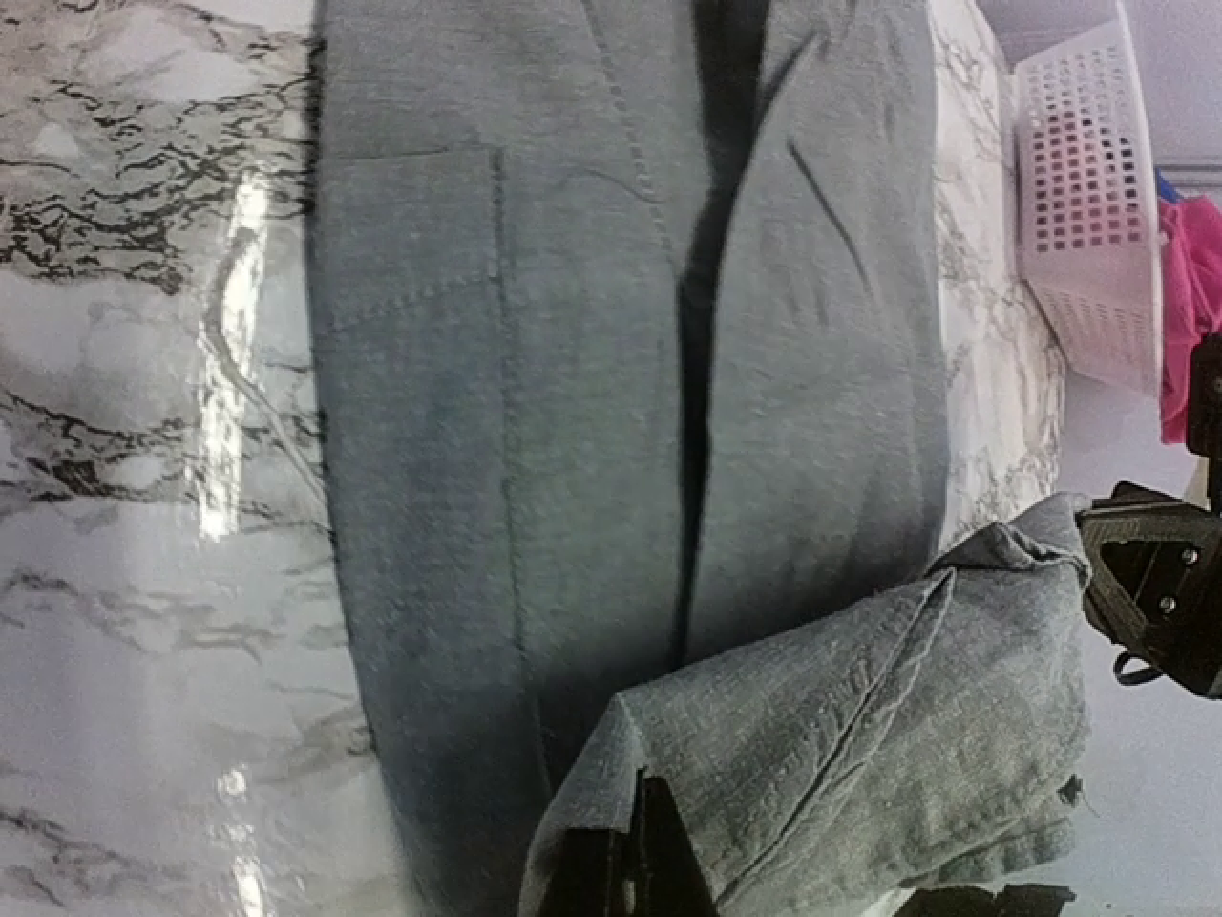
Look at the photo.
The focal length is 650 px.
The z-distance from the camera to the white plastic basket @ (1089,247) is 0.326 metres.
